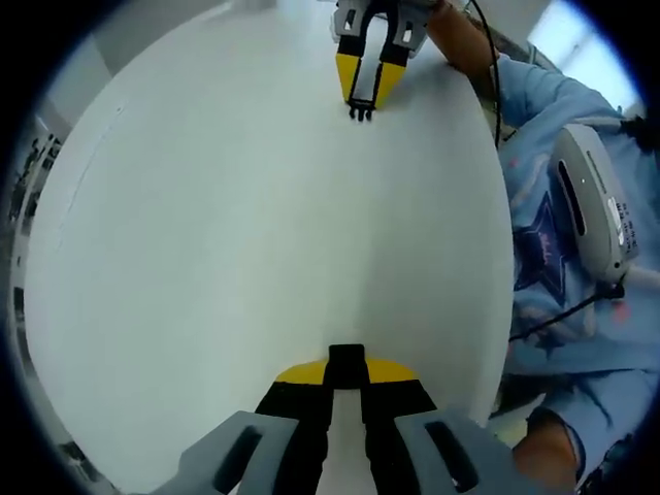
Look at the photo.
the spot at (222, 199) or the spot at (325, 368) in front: the spot at (325, 368)
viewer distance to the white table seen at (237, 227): 0.13 m
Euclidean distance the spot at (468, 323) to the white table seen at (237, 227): 0.17 m
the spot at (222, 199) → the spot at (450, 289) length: 0.17 m
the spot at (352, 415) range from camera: 0.11 m
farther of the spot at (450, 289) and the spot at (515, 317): the spot at (515, 317)
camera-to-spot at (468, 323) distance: 0.13 m
